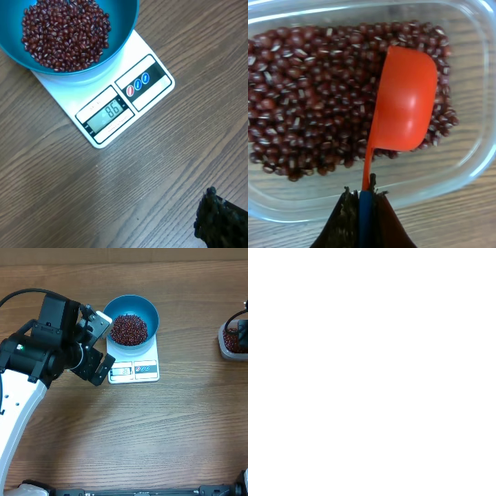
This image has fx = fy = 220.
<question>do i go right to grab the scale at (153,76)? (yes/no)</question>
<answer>yes</answer>
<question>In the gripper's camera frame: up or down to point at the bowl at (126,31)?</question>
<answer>up</answer>
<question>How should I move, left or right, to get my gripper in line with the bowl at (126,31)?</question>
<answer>right</answer>
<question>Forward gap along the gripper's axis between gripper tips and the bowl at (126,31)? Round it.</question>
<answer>8 in</answer>
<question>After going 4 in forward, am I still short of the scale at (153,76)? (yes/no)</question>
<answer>yes</answer>
